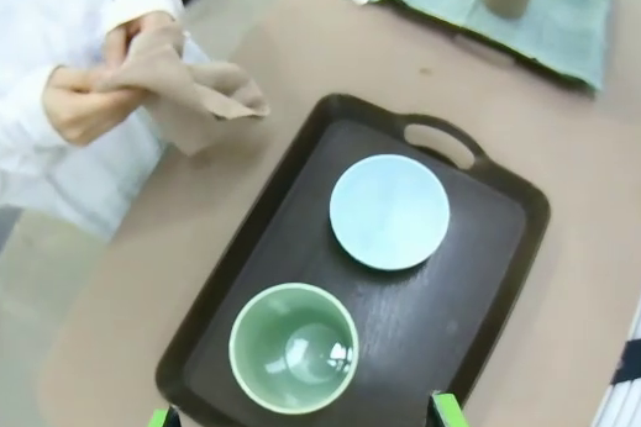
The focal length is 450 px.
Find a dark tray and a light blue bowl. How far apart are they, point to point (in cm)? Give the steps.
Dark tray: at (490, 274), depth ≈ 43.1 cm
Light blue bowl: at (389, 211), depth ≈ 41.0 cm
Gap in the image plane ≈ 13.2 cm
Depth gap = 43.1 - 41.0 = 2.1 cm
Straight-line distance = sqrt(gap in the image plane^2 + depth gap^2) = sqrt(13.2^2 + 2.1^2) = 13.4 cm
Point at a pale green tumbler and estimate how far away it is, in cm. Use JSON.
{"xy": [293, 348], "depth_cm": 44.8}
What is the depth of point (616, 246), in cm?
41.0
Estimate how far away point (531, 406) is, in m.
0.397
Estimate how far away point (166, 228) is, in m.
0.512
